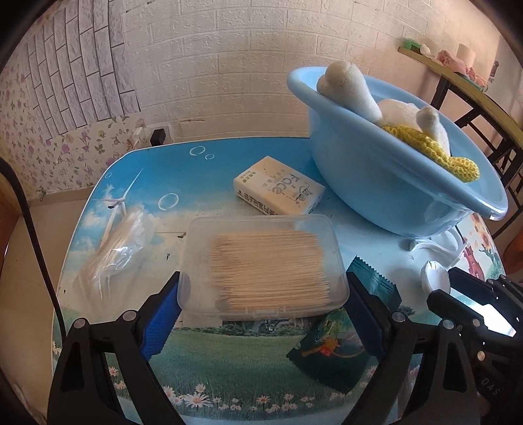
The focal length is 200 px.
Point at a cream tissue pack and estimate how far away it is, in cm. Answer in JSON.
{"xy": [279, 190], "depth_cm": 15.3}
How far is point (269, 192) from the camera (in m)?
0.15
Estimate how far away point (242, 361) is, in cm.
10.0
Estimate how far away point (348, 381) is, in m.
0.09
